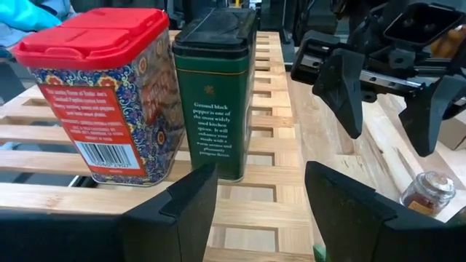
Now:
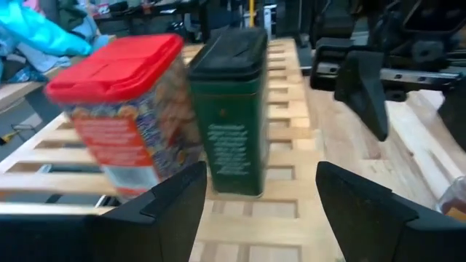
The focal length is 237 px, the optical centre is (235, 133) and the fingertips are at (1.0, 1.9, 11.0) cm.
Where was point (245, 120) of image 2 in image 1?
[230, 100]
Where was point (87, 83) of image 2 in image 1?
[63, 48]
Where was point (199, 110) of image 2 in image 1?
[184, 86]
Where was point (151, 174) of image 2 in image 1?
[128, 152]
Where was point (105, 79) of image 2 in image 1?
[84, 45]
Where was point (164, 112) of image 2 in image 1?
[145, 89]
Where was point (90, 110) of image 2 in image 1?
[65, 79]
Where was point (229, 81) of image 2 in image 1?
[216, 58]
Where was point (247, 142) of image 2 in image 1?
[230, 124]
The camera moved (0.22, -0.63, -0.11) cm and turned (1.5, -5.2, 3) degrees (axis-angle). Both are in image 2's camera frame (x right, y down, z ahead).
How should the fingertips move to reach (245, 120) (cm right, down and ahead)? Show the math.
Same point in image 1: (230, 100)
Lens distortion: small
Without the rotation = (230, 100) rotated by (-1.5, 5.2, -3) degrees = (250, 106)
Parallax in y = 106 − 120 = -14 px
Pixels from centre = 106 − 133 = -27 px
Depth = (focal length × move down − pixels from centre × move ahead) ÷ parallax = (237 × (-0.63) − (-27) × (-0.11)) ÷ (-14) = (-149.31 − 2.97) ÷ (-14) = -152.28 ÷ (-14) = 10.9 cm
Right of the camera = (x − centre x) × depth ÷ focal length = (245 − 235) × 10.9 ÷ 237 = 0.5 cm
Down from the camera = (y − centre y) × depth ÷ focal length = (120 − 133) × 10.9 ÷ 237 = -0.6 cm
Offset = (right, down, depth) − fingertips = (0.5, -0.6, 10.9) − (1.0, 1.9, 11.0) = (-0.5, -2.5, -0.1) cm
Would the fingertips close on that exact spot? no
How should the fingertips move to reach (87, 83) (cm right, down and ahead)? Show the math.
Same point in image 1: (63, 48)
Lens distortion: small
Without the rotation = (63, 48) rotated by (-1.5, 5.2, -3) degrees = (91, 68)
Parallax in y = 68 − 83 = -15 px
Pixels from centre = 68 − 133 = -65 px
Depth = (focal length × move down − pixels from centre × move ahead) ÷ parallax = (237 × (-0.63) − (-65) × (-0.11)) ÷ (-15) = (-149.31 − 7.15) ÷ (-15) = -156.46 ÷ (-15) = 10.4 cm
Right of the camera = (x − centre x) × depth ÷ focal length = (87 − 235) × 10.4 ÷ 237 = -6.5 cm
Down from the camera = (y − centre y) × depth ÷ focal length = (83 − 133) × 10.4 ÷ 237 = -2.2 cm
Offset = (right, down, depth) − fingertips = (-6.5, -2.2, 10.4) − (1.0, 1.9, 11.0) = (-7.5, -4.1, -0.6) cm
Would the fingertips close on that exact spot? no
